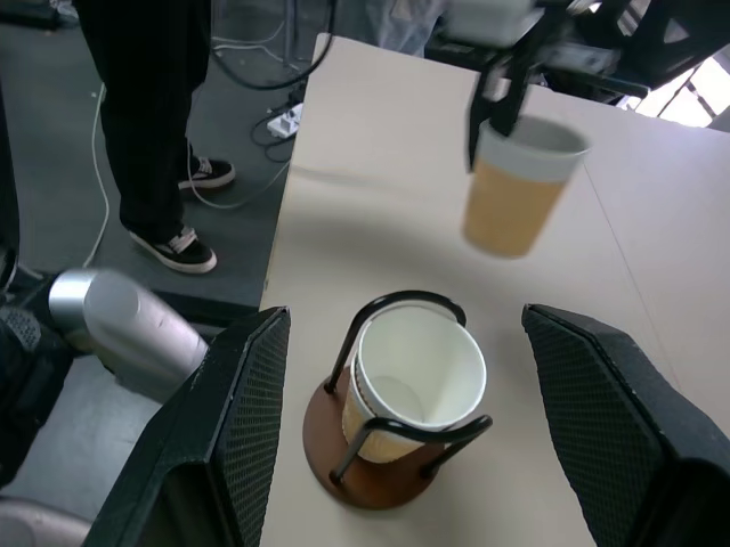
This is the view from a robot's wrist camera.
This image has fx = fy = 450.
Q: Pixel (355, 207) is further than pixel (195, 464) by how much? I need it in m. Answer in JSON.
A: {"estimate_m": 0.400}
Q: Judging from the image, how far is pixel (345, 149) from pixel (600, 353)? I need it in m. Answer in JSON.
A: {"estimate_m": 0.467}
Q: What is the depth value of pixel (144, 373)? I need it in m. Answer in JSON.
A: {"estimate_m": 0.470}
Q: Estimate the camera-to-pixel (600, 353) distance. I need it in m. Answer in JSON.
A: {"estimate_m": 0.075}
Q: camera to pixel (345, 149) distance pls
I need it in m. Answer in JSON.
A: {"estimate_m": 0.512}
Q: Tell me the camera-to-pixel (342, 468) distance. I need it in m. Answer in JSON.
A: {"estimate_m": 0.271}
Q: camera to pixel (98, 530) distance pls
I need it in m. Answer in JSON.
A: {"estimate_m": 0.054}
